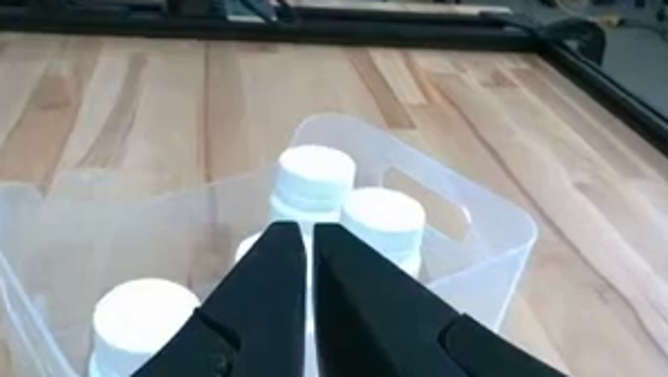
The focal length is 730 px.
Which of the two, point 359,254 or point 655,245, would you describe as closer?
point 359,254

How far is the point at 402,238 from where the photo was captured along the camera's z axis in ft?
1.00

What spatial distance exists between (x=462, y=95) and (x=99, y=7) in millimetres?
375

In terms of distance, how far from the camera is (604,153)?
0.59 meters

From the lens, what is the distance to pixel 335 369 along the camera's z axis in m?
0.09

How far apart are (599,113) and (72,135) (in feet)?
1.47

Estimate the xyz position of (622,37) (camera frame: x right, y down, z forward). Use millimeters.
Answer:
(1582, -843, 4188)

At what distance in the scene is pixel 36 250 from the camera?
315mm

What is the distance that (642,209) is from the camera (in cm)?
51.2

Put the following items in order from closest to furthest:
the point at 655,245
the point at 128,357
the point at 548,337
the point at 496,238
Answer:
1. the point at 128,357
2. the point at 496,238
3. the point at 548,337
4. the point at 655,245

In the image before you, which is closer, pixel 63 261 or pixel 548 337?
pixel 63 261

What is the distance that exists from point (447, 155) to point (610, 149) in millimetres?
140

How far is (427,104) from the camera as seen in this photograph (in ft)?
2.10

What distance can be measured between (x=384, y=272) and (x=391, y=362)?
0.02 meters

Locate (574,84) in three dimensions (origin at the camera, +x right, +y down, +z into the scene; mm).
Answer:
(230, -102, 729)

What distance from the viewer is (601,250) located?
458mm

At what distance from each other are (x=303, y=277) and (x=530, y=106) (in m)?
0.60

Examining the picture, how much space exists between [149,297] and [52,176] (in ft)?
0.83

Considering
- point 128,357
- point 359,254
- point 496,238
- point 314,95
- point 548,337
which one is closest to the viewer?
point 359,254

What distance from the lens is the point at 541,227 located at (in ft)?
1.56

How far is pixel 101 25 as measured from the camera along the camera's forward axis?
714mm

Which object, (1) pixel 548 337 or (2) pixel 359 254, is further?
(1) pixel 548 337

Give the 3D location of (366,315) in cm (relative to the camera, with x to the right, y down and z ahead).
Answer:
(0.3, 1.3, 7.9)
